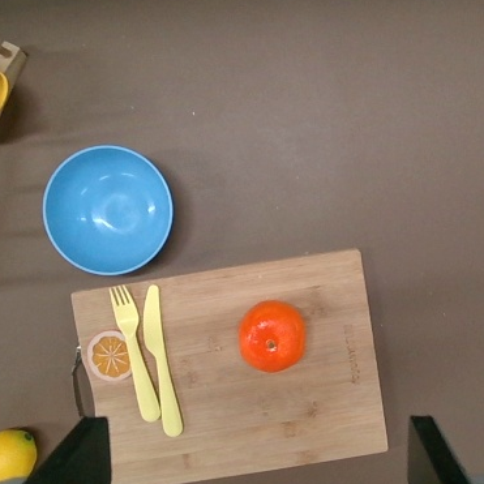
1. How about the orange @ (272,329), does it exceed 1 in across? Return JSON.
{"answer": true}
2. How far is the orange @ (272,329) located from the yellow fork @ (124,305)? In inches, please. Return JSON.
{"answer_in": 6.9}
